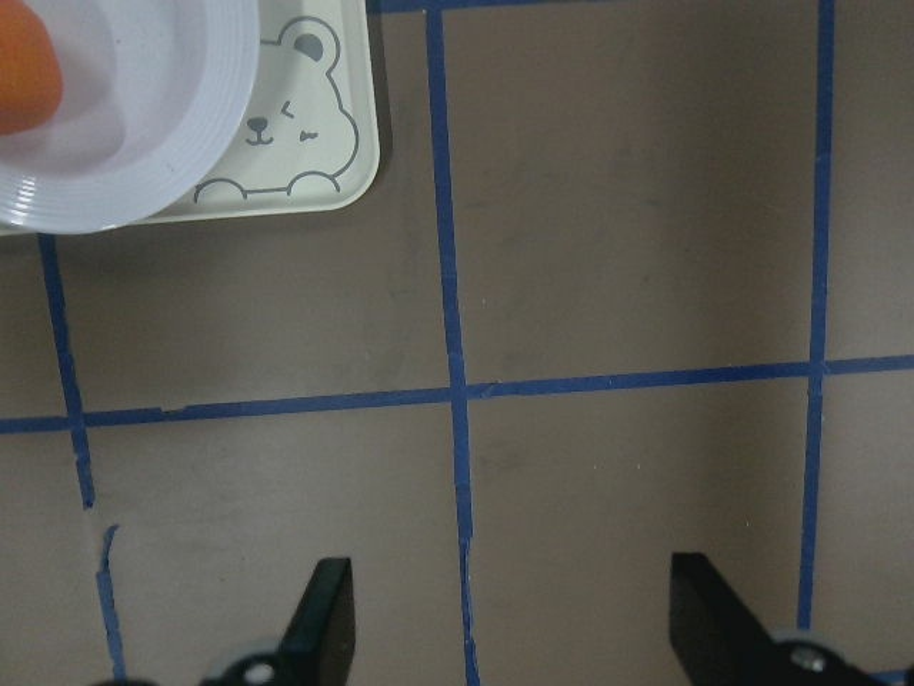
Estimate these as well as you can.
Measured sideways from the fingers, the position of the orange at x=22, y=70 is 24.7 centimeters to the left.
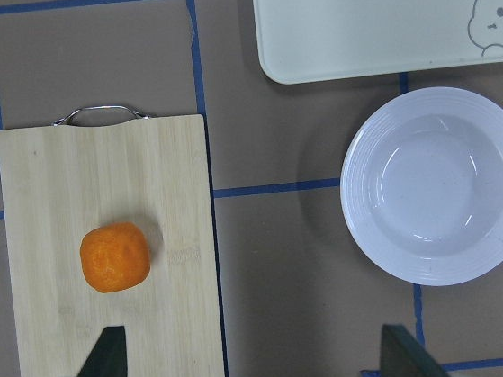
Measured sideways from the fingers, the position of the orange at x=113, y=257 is 12.0 centimeters to the left.
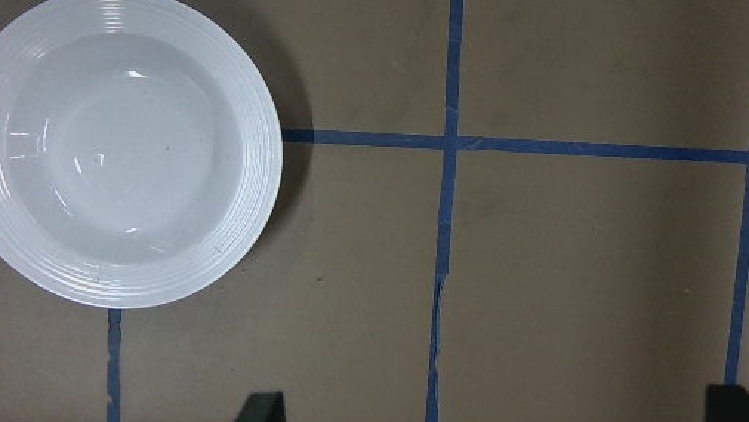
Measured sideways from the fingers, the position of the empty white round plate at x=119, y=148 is 24.6 centimeters to the left.
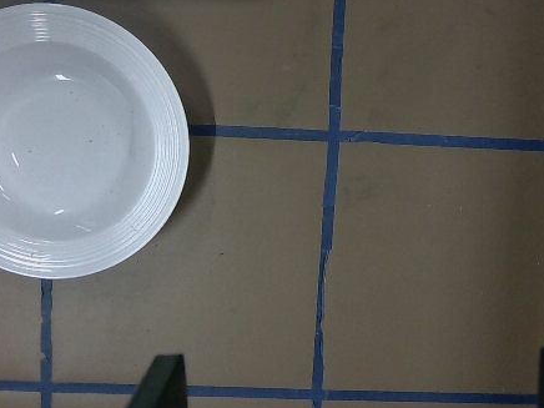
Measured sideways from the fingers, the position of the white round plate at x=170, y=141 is 13.2 centimeters to the left.
